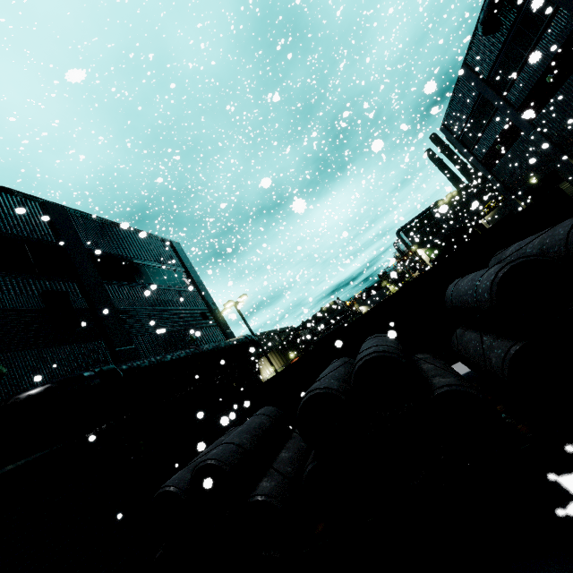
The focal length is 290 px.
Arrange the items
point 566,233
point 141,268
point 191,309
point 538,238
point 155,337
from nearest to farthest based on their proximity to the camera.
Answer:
point 566,233
point 538,238
point 155,337
point 141,268
point 191,309

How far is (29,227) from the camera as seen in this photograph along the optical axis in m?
11.2

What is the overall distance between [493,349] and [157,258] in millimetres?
17601

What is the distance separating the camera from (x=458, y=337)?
5.02 m

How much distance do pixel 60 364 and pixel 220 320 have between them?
1020 centimetres

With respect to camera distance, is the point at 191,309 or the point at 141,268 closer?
the point at 141,268

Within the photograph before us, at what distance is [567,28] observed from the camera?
15258 mm

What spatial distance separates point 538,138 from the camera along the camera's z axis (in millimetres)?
20953

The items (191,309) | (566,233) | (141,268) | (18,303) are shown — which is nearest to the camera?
(566,233)

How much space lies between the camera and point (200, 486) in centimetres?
442

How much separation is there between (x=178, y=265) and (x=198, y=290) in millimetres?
2154

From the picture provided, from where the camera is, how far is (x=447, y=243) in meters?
67.9

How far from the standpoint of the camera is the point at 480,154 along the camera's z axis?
28125 mm

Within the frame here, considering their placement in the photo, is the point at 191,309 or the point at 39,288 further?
the point at 191,309

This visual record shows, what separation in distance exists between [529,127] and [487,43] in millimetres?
6589

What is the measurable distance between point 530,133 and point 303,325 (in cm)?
6141

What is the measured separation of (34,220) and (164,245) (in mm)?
7876

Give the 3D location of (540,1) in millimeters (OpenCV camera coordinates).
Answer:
(2341, -2630, 2643)

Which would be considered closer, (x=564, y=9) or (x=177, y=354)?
(x=177, y=354)

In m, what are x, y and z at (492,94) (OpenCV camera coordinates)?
(15.77, -14.67, 21.89)

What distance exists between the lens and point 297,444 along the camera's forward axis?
5344 mm

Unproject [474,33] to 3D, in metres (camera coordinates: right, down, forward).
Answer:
(13.15, -17.64, 19.98)

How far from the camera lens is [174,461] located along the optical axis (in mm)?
9789
